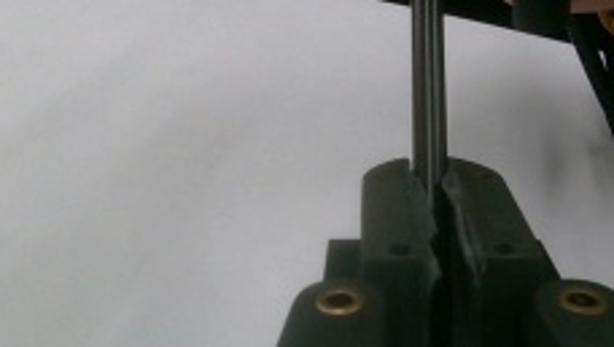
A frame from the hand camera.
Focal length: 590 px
Which has the larger depth value, the surface at (276,9) or the surface at (111,275)? The surface at (276,9).
depth of the surface at (249,39) 42.3 cm.
Distance of the surface at (114,173) from the lens? 28.8 cm.
What is the distance between the camera and the surface at (106,307)? 22.4 cm.
